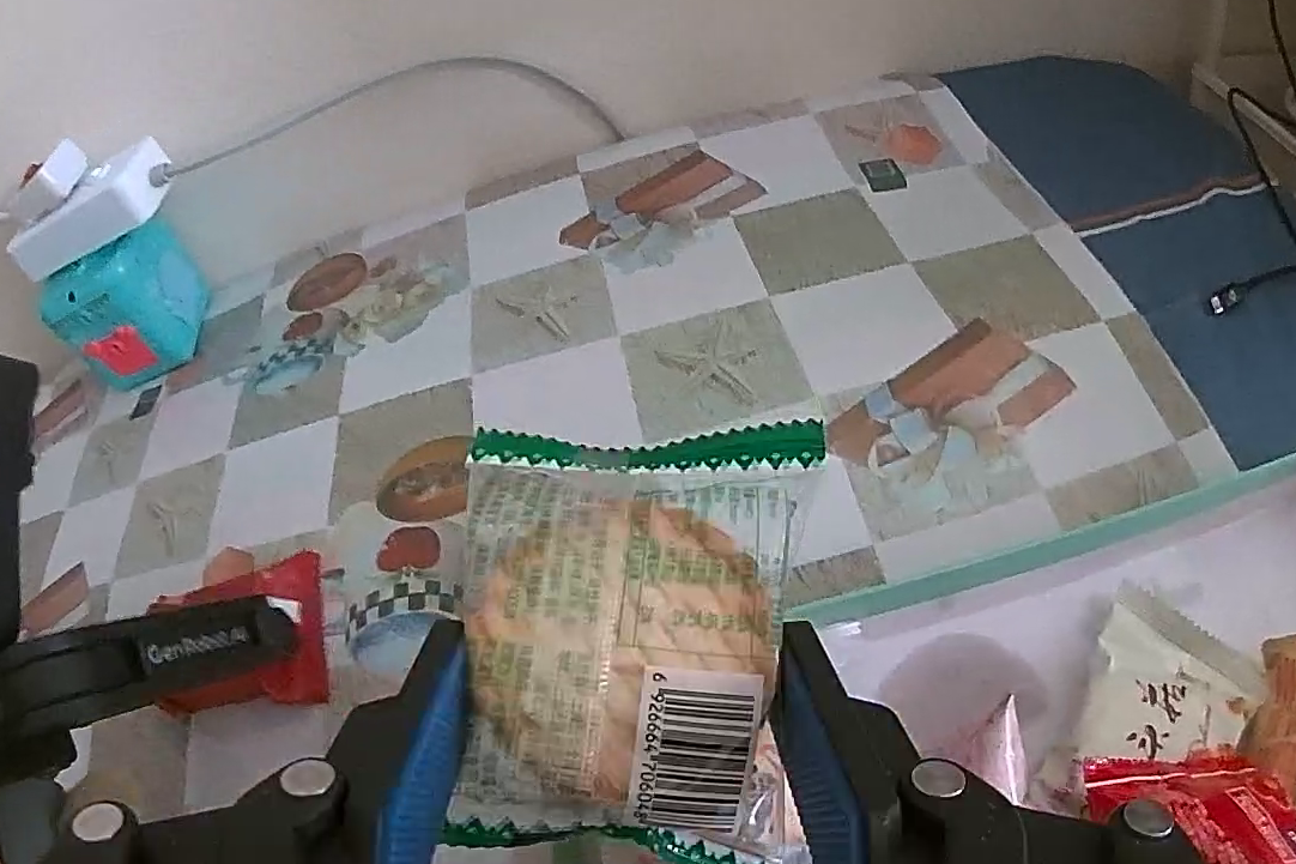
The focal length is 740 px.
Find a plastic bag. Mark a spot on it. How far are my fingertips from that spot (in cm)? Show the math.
Where the fingertips would meet: pixel (618, 645), depth ≈ 12.9 cm
Plastic bag: pixel (623, 574), depth ≈ 11.1 cm
Ahead = object depth - fingertip depth = 11.1 - 12.9 = -1.8 cm
Right of the fingertips ≈ 0.1 cm
Down from the fingertips ≈ -1.7 cm
Straight-line distance = √(ahead² + right² + down²) = √((-1.8)² + 0.1² + (-1.7)²) = 2.5 cm
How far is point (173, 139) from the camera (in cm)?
34.1
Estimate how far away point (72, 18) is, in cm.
26.6
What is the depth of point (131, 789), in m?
0.229
